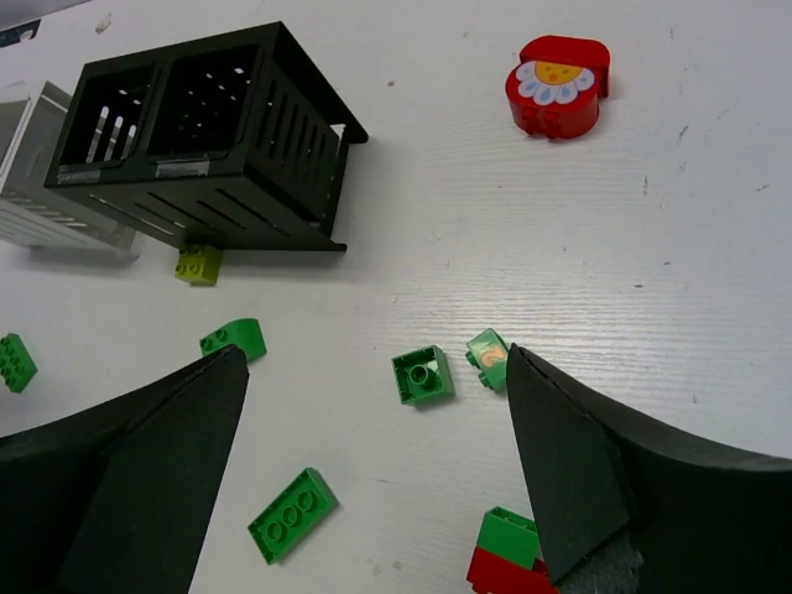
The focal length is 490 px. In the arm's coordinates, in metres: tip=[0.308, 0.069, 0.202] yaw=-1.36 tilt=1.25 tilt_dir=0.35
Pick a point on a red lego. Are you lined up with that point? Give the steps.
Red lego: at (559, 81)
Where the gripper would land if lowered vertically: (497, 419)
Error right in the picture ~ 0.065 m
Error up in the picture ~ 0.217 m
Picture right, in the arm's axes = (cos(yaw), sin(yaw)) = (cos(-1.36), sin(-1.36)) = (0.209, -0.978)
Picture up, in the arm's axes = (-sin(yaw), cos(yaw)) = (0.978, 0.209)
Move = error right * picture right + error up * picture up = 0.065 * (0.209, -0.978) + 0.217 * (0.978, 0.209) = (0.226, -0.018) m
New position = tip + move = (0.308, 0.069) + (0.226, -0.018) = (0.534, 0.051) m
Length of the move = sqrt(0.226**2 + (-0.018)**2) = 0.227 m
Lined up (within 0.02 m)? 0.227 >= 0.02, so no
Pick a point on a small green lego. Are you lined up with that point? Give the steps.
Small green lego: at (306, 501)
Where the gripper would land if lowered vertically: (497, 419)
Error right in the picture ~ -0.136 m
Error up in the picture ~ -0.054 m
Picture right, in the arm's axes = (cos(yaw), sin(yaw)) = (cos(-1.36), sin(-1.36)) = (0.209, -0.978)
Picture up, in the arm's axes = (-sin(yaw), cos(yaw)) = (0.978, 0.209)
Move = error right * picture right + error up * picture up = -0.136 * (0.209, -0.978) + (-0.054) * (0.978, 0.209) = (-0.081, 0.122) m
New position = tip + move = (0.308, 0.069) + (-0.081, 0.122) = (0.227, 0.191) m
Length of the move = sqrt((-0.081)**2 + 0.122**2) = 0.146 m
Lined up (within 0.02 m)? 0.146 >= 0.02, so no
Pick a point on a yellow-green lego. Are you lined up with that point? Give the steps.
Yellow-green lego: at (199, 260)
Where the gripper would land if lowered vertically: (497, 419)
Error right in the picture ~ -0.249 m
Error up in the picture ~ 0.143 m
Picture right, in the arm's axes = (cos(yaw), sin(yaw)) = (cos(-1.36), sin(-1.36)) = (0.209, -0.978)
Picture up, in the arm's axes = (-sin(yaw), cos(yaw)) = (0.978, 0.209)
Move = error right * picture right + error up * picture up = -0.249 * (0.209, -0.978) + 0.143 * (0.978, 0.209) = (0.088, 0.273) m
New position = tip + move = (0.308, 0.069) + (0.088, 0.273) = (0.396, 0.342) m
Length of the move = sqrt(0.088**2 + 0.273**2) = 0.287 m
Lined up (within 0.02 m)? 0.287 >= 0.02, so no
